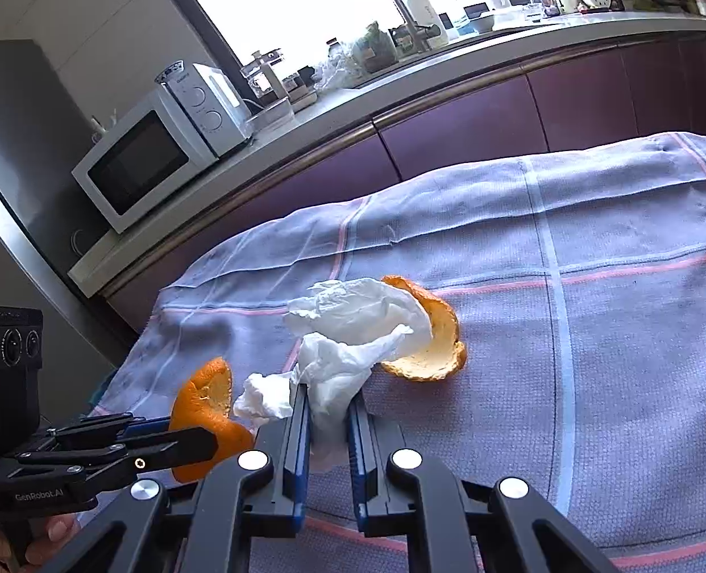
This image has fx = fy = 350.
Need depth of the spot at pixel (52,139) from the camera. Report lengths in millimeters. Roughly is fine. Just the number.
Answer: 696
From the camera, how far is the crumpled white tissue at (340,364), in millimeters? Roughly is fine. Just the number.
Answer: 112
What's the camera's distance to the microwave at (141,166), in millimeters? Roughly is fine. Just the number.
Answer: 727
